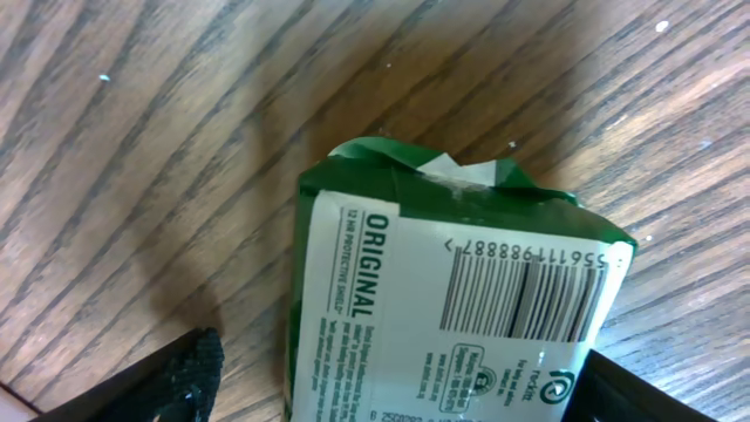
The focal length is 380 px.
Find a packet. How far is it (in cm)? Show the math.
Location: (469, 317)
Endpoints: (293, 276), (614, 299)
Span in pixels = √((614 − 293)² + (299 − 276)²) = 322 px
Actual span ≈ 5.2 cm
Distance from the camera = focal length × actual span ÷ span in pixels = 380 × 5.2 ÷ 322 = 6.1 cm
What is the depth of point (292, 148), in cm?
8.1
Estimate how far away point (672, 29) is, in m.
0.069
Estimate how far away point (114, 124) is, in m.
0.082
